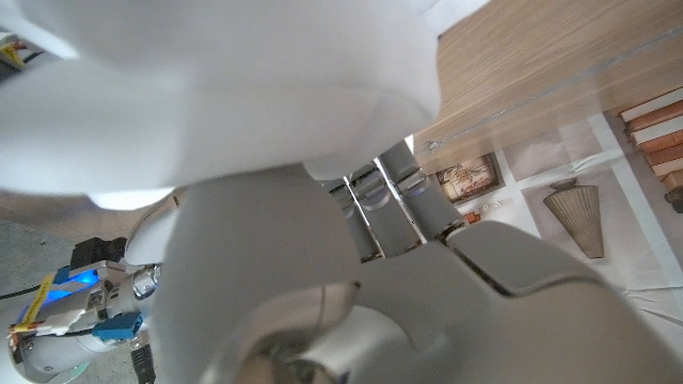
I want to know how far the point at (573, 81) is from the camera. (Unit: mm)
246 millimeters
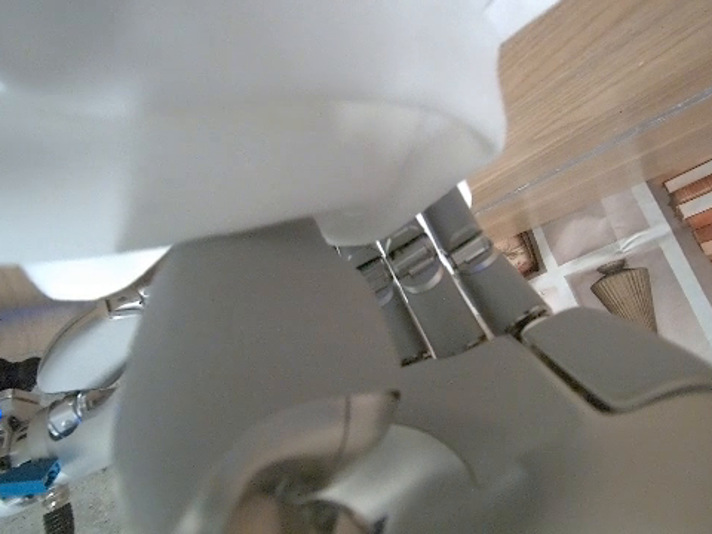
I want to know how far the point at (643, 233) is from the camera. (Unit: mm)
466 millimeters
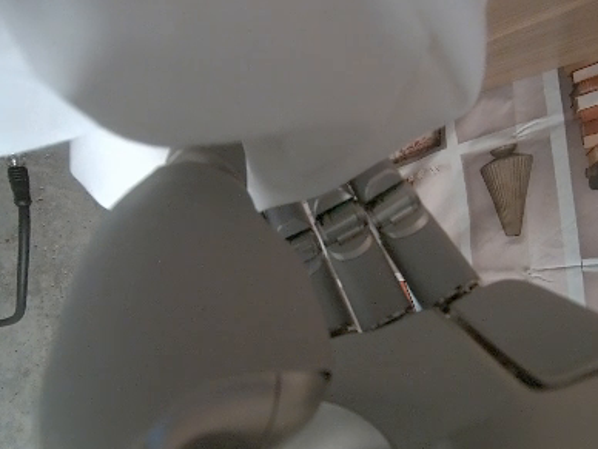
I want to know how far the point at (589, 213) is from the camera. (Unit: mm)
506 millimeters
